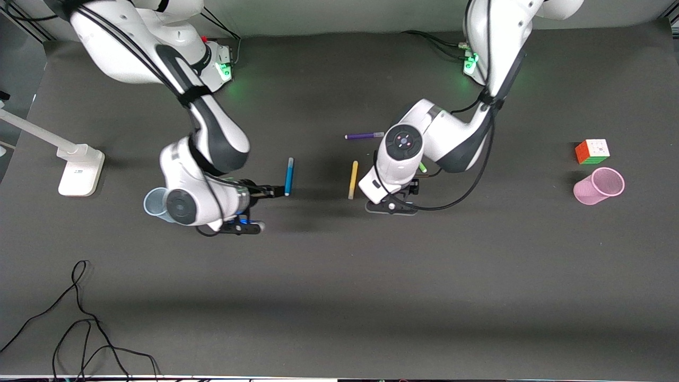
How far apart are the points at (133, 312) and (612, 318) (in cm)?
134.3
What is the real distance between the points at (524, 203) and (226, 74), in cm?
111.2
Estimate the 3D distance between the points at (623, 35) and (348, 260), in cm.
131.2
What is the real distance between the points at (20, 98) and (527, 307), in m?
3.10
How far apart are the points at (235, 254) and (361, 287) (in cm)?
39.6
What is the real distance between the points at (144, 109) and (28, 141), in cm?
42.2
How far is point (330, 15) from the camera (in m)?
1.27
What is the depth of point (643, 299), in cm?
95.9
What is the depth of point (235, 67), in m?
1.30
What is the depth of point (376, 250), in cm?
104.6
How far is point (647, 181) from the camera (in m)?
1.07
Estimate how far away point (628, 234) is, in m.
1.02
